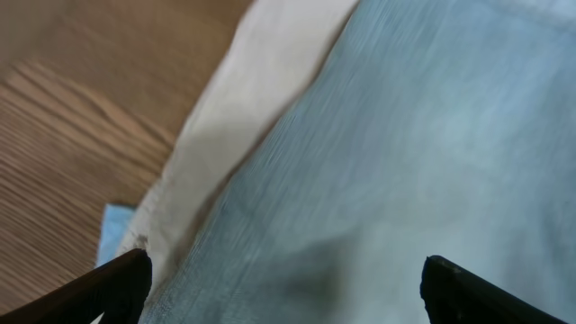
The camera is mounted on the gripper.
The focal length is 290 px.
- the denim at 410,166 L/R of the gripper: right
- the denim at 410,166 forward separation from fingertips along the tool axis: 9.6 cm
